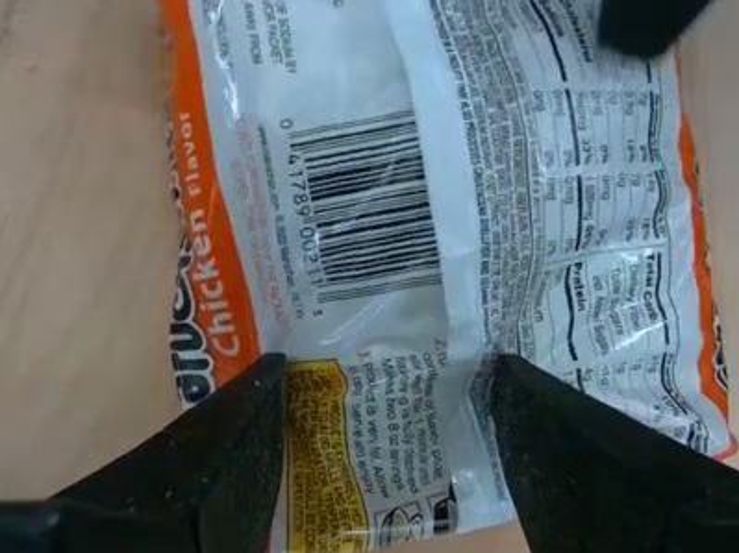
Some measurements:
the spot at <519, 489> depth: 95 mm.
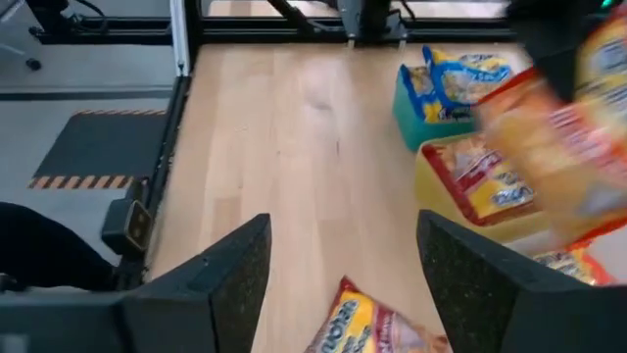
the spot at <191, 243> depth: 368 mm.
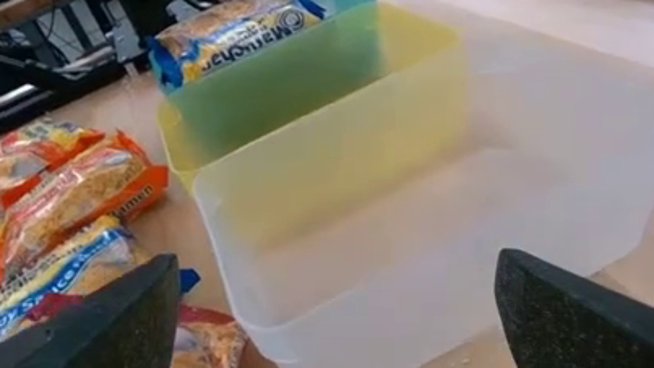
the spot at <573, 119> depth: 264 mm.
